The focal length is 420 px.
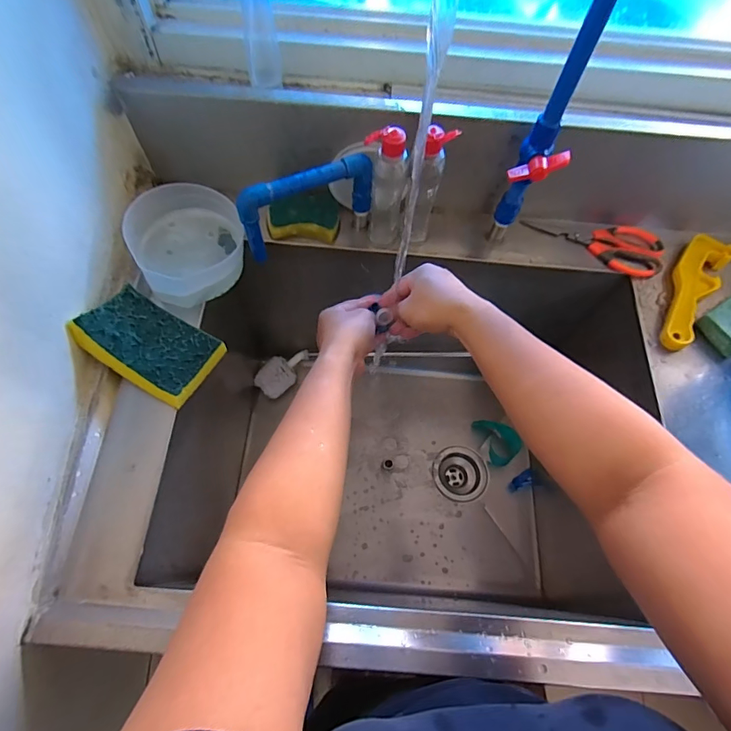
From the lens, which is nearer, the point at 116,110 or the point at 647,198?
the point at 116,110

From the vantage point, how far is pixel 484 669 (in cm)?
40.1

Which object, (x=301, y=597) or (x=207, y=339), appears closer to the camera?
(x=301, y=597)

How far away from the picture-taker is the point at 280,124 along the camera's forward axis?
0.548 m

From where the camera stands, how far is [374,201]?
56.2 centimetres

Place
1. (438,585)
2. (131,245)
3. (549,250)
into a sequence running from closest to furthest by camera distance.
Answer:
(131,245) < (549,250) < (438,585)

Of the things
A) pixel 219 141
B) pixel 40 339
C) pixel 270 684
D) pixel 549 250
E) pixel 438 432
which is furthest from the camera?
pixel 438 432

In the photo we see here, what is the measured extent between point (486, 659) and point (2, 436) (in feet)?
1.625

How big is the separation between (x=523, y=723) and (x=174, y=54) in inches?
30.64

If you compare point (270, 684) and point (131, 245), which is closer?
point (270, 684)

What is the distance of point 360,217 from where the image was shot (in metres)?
0.626

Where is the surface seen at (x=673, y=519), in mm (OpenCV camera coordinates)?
(181, 92, 250)

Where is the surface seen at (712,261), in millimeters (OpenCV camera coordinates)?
(511, -151, 648)

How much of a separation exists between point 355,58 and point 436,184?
0.646ft

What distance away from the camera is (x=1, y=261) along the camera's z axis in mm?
368

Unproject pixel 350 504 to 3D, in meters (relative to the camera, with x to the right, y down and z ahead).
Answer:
(-0.032, 0.278, 0.824)

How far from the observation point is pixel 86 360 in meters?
0.482

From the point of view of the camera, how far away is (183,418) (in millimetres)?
523

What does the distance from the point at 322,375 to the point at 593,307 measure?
0.549m

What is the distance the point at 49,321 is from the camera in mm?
428

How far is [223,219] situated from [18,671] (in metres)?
0.547

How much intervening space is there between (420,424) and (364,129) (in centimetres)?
57.8

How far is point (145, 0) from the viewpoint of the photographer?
0.519 meters
